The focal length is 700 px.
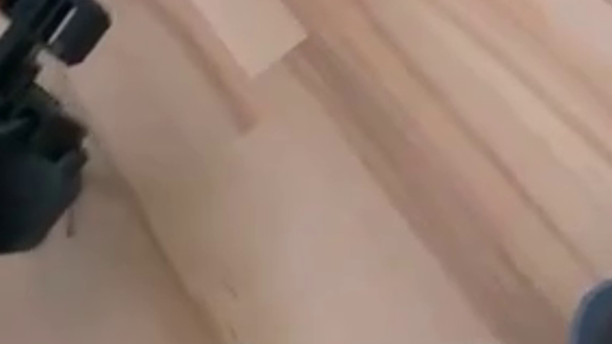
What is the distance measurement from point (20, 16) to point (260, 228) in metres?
0.153

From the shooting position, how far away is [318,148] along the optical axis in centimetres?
37.5

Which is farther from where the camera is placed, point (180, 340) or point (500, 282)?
point (180, 340)

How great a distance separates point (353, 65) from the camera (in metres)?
0.390

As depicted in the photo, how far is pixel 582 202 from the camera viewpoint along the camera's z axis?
0.316 m

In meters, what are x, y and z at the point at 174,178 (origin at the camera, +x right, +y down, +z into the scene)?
(-0.075, 0.004, 0.400)

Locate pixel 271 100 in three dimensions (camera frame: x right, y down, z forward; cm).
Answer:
(-1.9, -3.9, 39.9)

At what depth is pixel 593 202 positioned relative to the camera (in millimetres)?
315

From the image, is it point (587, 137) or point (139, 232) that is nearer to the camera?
point (587, 137)

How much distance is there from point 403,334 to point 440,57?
0.482ft

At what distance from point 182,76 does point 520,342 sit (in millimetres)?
249

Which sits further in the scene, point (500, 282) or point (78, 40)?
point (78, 40)

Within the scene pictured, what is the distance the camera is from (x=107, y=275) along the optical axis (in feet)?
1.271

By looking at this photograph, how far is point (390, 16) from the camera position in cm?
39.6

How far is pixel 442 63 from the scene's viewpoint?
372mm

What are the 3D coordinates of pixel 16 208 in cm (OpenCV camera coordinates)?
(-12.0, 1.5, 29.0)

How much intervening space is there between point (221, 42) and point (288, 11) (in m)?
0.044

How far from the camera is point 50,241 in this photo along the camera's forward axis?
0.412 metres

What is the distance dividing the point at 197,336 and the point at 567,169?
0.197 metres

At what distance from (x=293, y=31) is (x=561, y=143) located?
0.166 m

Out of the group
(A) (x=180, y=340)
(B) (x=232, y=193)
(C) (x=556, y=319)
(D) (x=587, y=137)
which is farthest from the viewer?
(B) (x=232, y=193)

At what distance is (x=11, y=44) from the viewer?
13.27 inches

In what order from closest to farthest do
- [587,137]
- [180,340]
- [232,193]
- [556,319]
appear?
[556,319] < [587,137] < [180,340] < [232,193]
